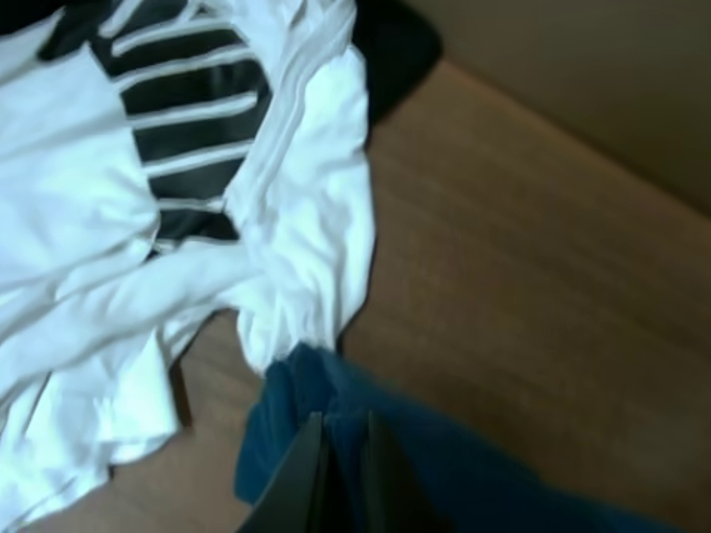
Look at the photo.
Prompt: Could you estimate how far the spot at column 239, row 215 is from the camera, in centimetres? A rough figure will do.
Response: About 27 centimetres from the camera.

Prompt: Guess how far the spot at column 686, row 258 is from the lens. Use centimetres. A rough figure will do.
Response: About 33 centimetres.

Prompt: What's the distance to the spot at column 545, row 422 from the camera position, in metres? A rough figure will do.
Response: It's about 0.29 metres away.

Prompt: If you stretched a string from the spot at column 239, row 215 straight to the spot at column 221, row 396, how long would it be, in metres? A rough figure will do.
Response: Looks like 0.10 metres.

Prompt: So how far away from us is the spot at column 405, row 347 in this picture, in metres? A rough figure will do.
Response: Estimated at 0.28 metres.

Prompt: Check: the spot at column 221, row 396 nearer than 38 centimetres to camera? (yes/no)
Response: Yes.

